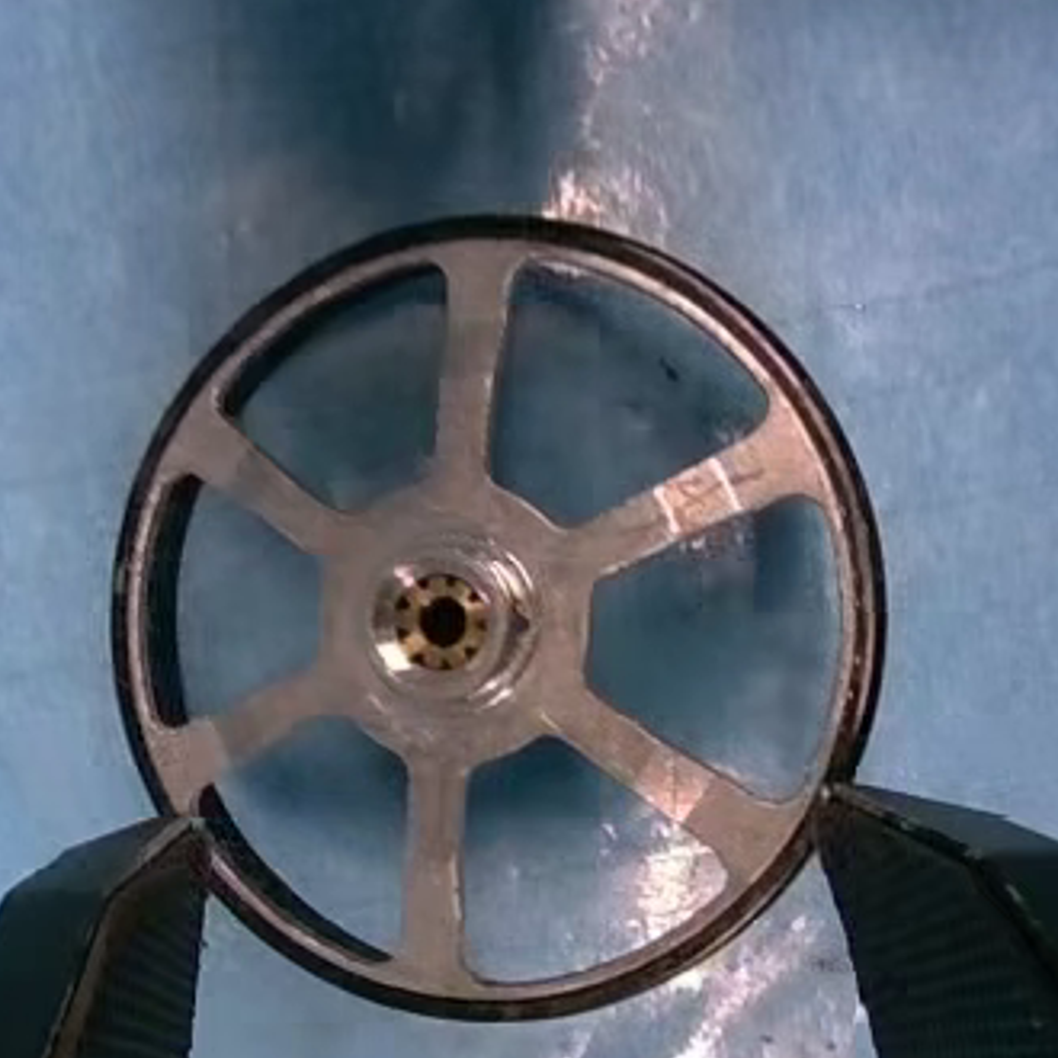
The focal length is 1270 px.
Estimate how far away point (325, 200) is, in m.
0.146
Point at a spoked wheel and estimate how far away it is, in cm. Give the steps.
Pixel: (453, 623)
Edges: (496, 219), (496, 1017)
Apparent size = 1017 − 219 = 798 px
Real size ≈ 9.3 cm
Distance = focal length × real size ÷ apparent size = 1270 × 9.3 ÷ 798 = 14.8 cm
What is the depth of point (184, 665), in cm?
16.2
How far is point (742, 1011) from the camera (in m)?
0.166
